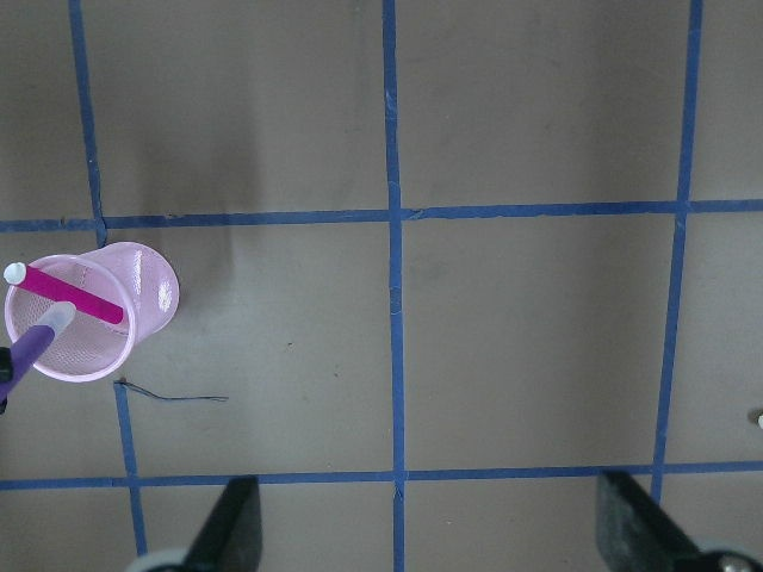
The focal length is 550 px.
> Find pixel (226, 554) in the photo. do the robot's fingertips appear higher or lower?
Higher
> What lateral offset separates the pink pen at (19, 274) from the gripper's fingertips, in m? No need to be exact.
Left 0.25 m
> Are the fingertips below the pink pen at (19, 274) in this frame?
Yes
